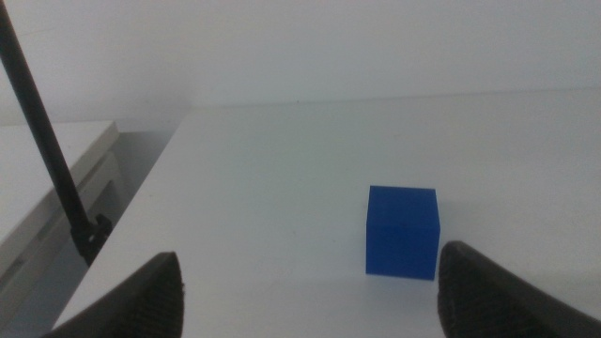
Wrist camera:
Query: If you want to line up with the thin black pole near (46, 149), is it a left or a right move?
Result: It's left for the thin black pole near (46, 149).
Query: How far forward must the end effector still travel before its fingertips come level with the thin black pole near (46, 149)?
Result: Approx. 29.5 centimetres.
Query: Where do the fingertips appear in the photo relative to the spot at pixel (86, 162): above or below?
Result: The fingertips appear below the spot at pixel (86, 162) in the photo.
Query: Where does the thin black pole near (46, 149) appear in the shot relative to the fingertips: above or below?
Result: The thin black pole near (46, 149) appears above the fingertips in the shot.
